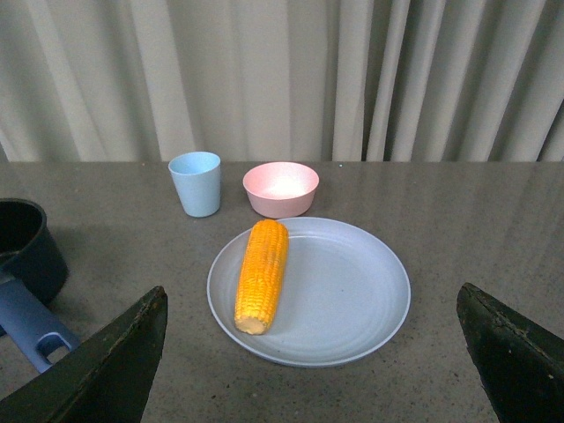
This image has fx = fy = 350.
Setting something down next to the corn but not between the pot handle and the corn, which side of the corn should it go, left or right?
Right
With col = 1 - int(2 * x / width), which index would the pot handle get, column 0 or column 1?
Column 1
